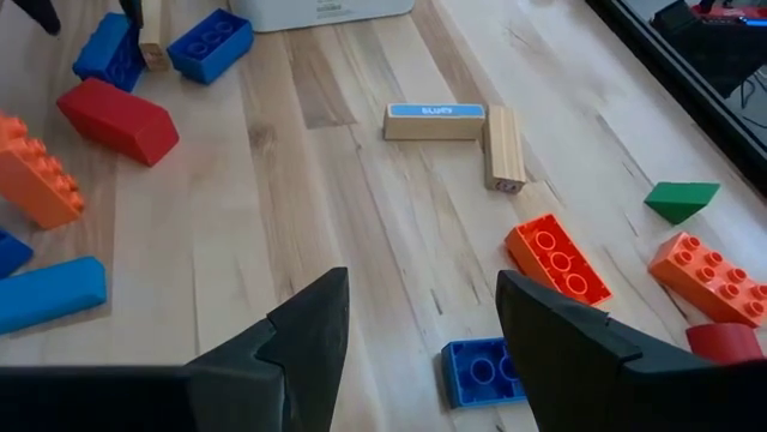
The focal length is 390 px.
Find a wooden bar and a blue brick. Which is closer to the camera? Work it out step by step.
Wooden bar: at (503, 147), depth ≈ 29.5 cm
Blue brick: at (479, 366), depth ≈ 20.4 cm
Comparison: 20.4 < 29.5
Closer: blue brick
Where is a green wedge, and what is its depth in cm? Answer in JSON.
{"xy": [681, 198], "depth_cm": 28.6}
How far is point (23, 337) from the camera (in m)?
0.200
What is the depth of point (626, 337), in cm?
6.5
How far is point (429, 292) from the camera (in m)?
0.243
